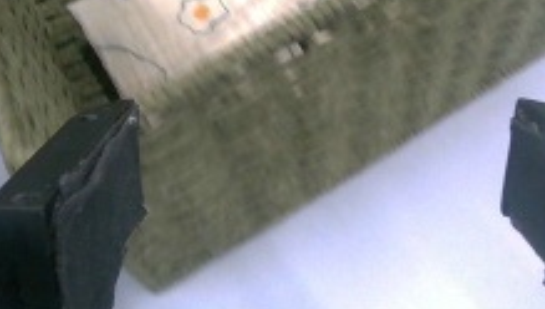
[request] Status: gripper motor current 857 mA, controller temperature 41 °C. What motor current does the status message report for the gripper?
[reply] The reported gripper motor current is 857 mA.
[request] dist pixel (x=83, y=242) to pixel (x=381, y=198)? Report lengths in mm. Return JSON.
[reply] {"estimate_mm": 188}
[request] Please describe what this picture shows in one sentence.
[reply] The picture shows a slightly blurred, close view of a woven basket with a pale patterned fabric-like item in it, resting on a white surface, with dark gripper fingers at the left and right edges.
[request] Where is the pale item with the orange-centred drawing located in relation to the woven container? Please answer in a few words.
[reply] Inside the woven container.
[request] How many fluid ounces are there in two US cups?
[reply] There are 16 US fluid ounces in two US cups.
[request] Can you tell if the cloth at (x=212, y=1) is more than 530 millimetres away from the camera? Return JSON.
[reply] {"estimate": false}
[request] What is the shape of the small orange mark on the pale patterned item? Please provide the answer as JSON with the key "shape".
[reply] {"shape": "round"}
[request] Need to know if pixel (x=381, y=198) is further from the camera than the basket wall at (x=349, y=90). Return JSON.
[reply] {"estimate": true}
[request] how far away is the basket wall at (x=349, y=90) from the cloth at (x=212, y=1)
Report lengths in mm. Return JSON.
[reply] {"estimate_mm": 130}
